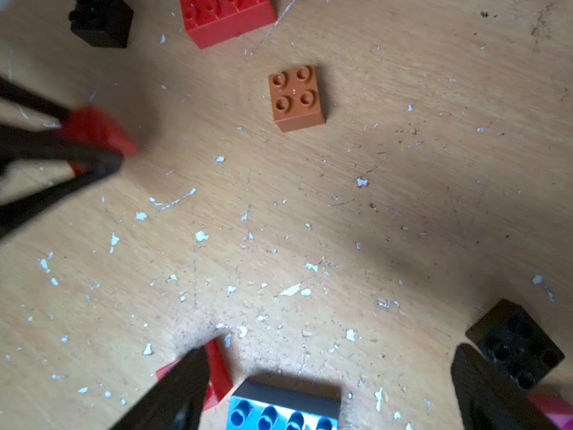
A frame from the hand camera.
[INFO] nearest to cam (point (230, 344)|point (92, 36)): Point (230, 344)
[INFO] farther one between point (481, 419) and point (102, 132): Point (102, 132)
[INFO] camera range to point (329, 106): 19.8 centimetres
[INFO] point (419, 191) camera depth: 17.8 centimetres
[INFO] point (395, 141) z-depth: 18.5 centimetres
